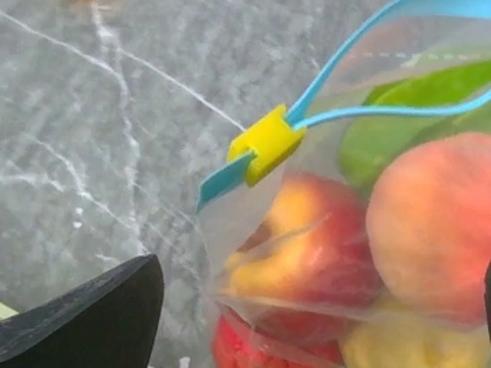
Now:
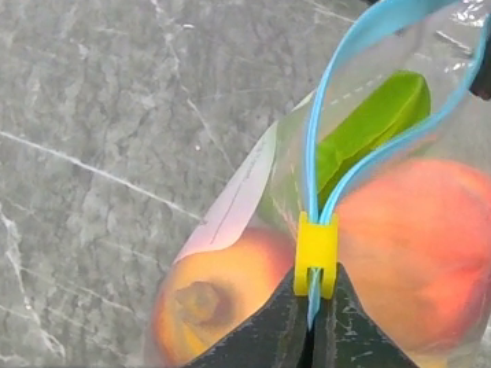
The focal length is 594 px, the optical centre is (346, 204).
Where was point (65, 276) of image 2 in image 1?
[168, 199]
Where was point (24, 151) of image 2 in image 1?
[159, 82]
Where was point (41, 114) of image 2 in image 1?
[181, 51]
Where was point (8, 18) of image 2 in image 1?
out of view
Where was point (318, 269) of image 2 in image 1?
moved
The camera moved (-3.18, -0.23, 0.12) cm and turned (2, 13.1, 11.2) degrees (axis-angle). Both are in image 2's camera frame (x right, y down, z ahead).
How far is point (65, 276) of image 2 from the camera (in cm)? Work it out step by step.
Match in image 1: (168, 199)
Lens distortion: small
With the camera's turn undone = (168, 199) rotated by (-2, -13.1, -11.2) degrees = (12, 273)
Parallax in x = 12 - 65 = -53 px
Pixels from centre = 12 - 346 = -334 px
Depth = (focal length * move right - pixels from centre * move ahead) / parallax = (594 * (-3.18) - (-334) * 0.12) / (-53) = (-1888.92 - (-40.08)) / (-53) = -1848.84 / (-53) = 34.9 cm
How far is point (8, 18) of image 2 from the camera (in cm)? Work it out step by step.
Match in image 1: out of view, so can't triangulate
Estimated depth ~ 47.2 cm
